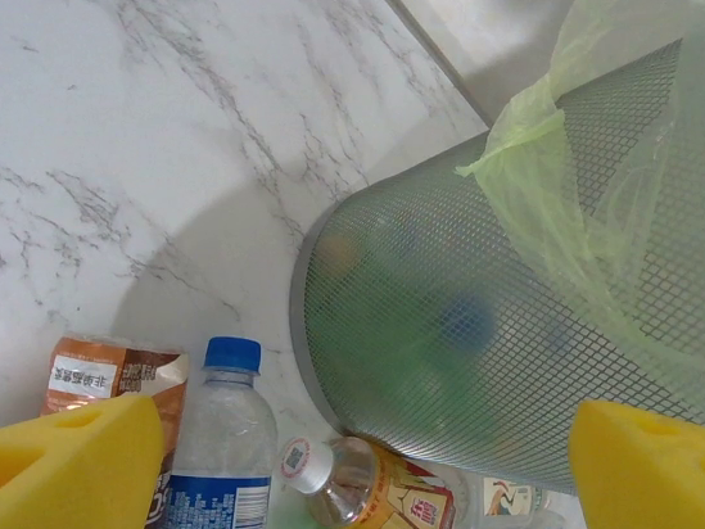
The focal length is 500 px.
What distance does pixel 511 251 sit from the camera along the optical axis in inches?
8.61

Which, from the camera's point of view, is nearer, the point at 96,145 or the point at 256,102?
the point at 96,145

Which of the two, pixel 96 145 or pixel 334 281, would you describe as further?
pixel 334 281

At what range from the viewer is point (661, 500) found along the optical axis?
2.60 inches

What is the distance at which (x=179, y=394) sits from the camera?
22.9 centimetres

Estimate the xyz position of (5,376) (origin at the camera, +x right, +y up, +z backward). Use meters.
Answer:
(-0.160, -0.052, -0.232)

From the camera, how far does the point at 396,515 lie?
310 millimetres

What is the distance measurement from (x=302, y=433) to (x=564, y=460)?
175 millimetres

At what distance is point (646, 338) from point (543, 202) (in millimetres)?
64

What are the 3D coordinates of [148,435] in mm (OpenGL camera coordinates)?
(-37, -31, -91)

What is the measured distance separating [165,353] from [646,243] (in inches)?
7.76

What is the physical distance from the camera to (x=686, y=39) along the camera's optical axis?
15.9cm

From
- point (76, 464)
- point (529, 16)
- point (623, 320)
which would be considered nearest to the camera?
point (76, 464)

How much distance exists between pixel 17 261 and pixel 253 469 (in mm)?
153

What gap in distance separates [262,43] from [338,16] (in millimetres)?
99

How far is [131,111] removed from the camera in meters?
0.294

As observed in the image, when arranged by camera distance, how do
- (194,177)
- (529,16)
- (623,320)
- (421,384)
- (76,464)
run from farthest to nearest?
1. (529,16)
2. (194,177)
3. (421,384)
4. (623,320)
5. (76,464)

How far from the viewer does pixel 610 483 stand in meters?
0.079

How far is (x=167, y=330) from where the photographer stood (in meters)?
0.288

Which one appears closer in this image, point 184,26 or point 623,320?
point 623,320

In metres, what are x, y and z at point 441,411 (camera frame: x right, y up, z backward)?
(0.047, -0.079, -0.267)

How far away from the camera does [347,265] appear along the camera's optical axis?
313 mm

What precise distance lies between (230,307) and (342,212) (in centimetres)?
10.1
